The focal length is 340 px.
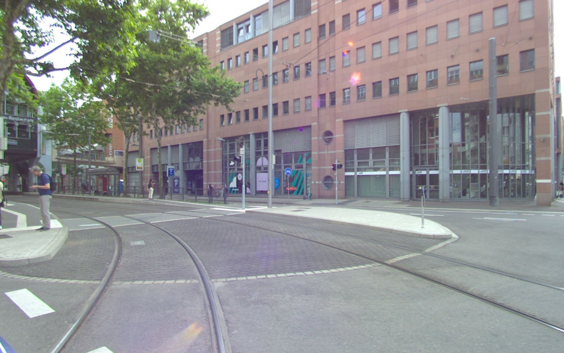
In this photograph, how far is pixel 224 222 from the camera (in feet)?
42.6

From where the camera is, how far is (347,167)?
29.7 m

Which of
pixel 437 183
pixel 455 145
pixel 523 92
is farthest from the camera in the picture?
pixel 437 183

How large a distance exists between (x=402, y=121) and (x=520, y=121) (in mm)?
8345

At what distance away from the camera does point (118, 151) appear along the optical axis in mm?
64714

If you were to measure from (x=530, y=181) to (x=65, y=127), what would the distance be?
152ft

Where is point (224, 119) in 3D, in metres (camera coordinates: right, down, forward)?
(-6.82, -6.61, 39.68)

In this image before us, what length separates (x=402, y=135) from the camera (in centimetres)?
2653

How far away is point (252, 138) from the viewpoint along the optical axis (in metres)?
36.9

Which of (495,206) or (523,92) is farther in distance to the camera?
(523,92)

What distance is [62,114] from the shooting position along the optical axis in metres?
42.6

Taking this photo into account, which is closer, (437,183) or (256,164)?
(437,183)

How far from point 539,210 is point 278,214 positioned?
13.2 m

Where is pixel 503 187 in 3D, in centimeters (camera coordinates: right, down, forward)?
(1602, 76, 2505)

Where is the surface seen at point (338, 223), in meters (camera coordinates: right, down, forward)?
(2.03, 1.68, 12.35)

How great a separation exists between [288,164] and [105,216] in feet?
67.0

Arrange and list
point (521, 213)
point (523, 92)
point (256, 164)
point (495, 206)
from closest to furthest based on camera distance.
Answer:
point (521, 213), point (495, 206), point (523, 92), point (256, 164)

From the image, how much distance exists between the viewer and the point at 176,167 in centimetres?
4684

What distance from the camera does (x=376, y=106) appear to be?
27737mm

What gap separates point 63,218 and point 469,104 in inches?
1044

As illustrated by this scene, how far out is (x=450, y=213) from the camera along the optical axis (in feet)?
52.6

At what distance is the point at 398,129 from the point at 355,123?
3753 mm

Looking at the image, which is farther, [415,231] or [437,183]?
[437,183]
